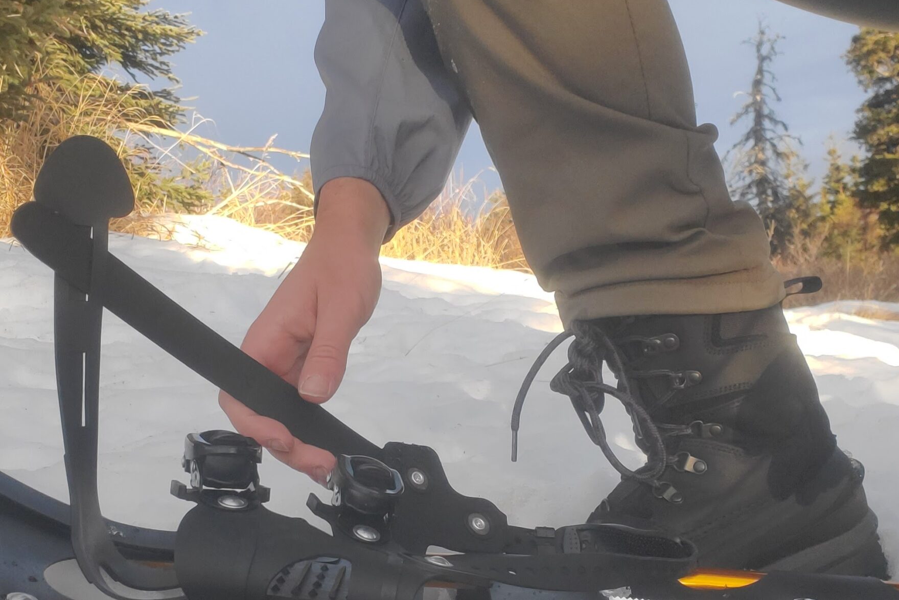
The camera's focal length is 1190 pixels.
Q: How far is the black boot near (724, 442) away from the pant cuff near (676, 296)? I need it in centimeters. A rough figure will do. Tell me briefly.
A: 10 cm
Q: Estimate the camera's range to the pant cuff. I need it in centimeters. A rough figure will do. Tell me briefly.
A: Roughly 75 cm.
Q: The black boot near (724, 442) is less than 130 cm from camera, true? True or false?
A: true
